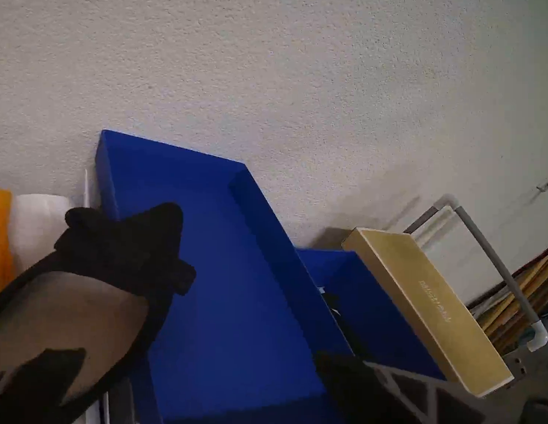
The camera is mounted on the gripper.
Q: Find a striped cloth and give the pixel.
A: This image doesn't seem to have a striped cloth in it.
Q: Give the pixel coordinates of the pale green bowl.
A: I can't answer that: there isn't a pale green bowl in the photo.
Q: In this picture, how far from the camera is the gold-tan box near (431, 307)?
A: The depth is 51.5 centimetres.
Q: Depth to point (51, 298), please.
A: 16.0 centimetres.
